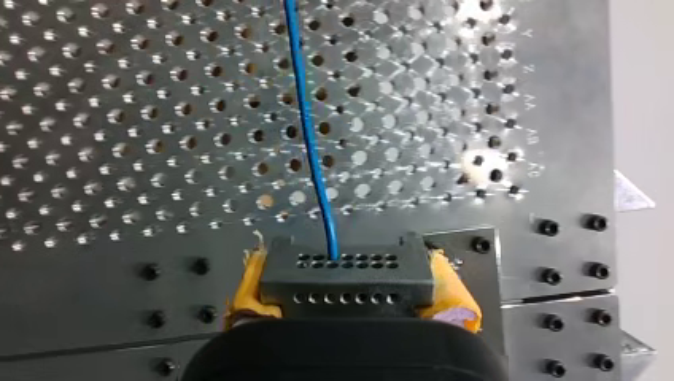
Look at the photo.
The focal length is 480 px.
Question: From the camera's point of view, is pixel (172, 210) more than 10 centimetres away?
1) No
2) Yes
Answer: 2) Yes

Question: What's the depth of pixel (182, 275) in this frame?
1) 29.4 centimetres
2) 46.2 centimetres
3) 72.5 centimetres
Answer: 1) 29.4 centimetres

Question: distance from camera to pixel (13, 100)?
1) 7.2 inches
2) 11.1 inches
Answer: 2) 11.1 inches

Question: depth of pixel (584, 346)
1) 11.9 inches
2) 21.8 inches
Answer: 1) 11.9 inches

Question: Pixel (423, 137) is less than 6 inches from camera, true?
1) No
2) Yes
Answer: 1) No

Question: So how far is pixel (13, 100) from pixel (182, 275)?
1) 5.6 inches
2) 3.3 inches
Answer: 1) 5.6 inches

